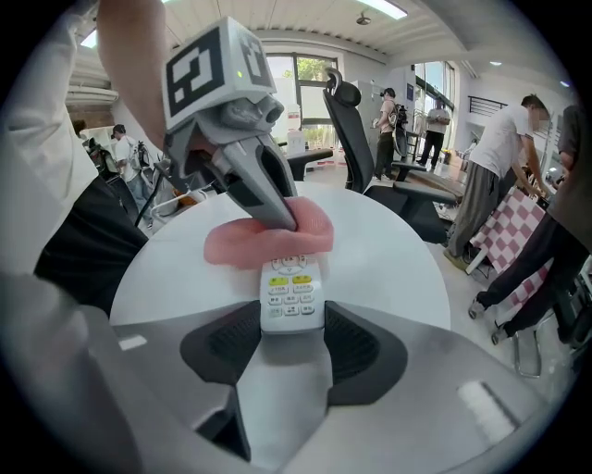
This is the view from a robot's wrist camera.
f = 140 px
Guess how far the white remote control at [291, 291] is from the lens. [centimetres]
I'd say 10.0 centimetres.
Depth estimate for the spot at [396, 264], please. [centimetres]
It's about 14.7 centimetres away.
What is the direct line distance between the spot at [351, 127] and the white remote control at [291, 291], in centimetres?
Roughly 81.4 centimetres in a straight line.
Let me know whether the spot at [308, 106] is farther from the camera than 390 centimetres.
No.
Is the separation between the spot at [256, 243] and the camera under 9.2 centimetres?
No.
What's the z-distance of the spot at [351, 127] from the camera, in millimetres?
Somewhere near 584 millimetres.
